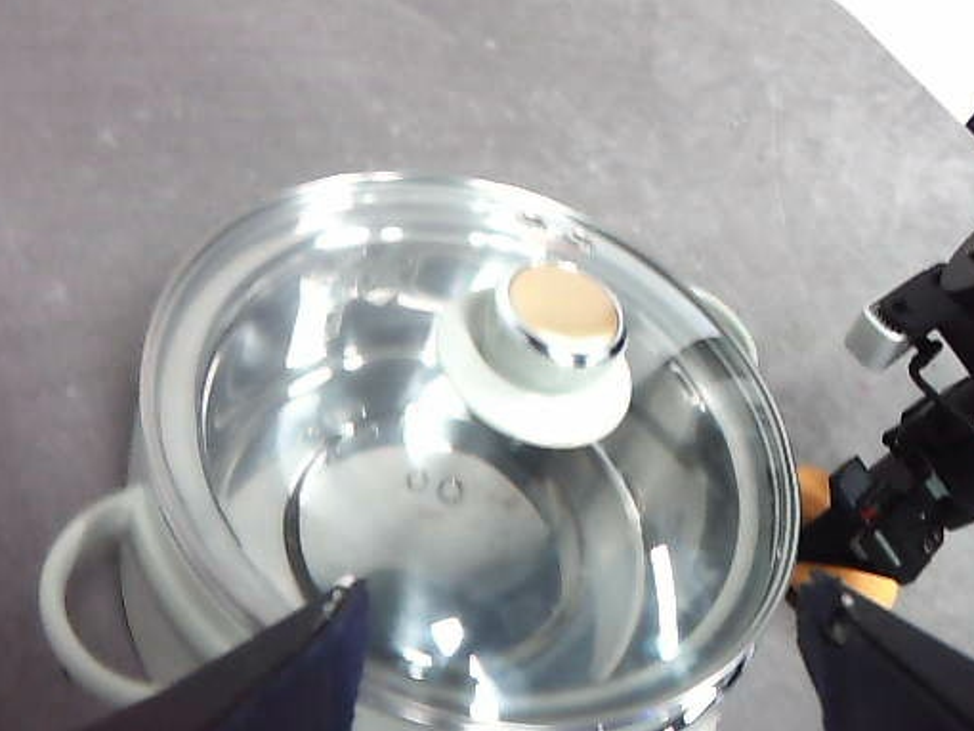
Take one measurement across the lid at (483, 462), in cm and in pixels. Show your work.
Actual size ≈ 23.3 cm
Opposite edges: (171, 286), (763, 620)
Apparent size = √((763 - 171)² + (620 - 286)²) = 680 px
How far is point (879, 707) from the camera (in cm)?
10.5
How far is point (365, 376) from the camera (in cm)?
40.2
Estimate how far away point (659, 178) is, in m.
0.71
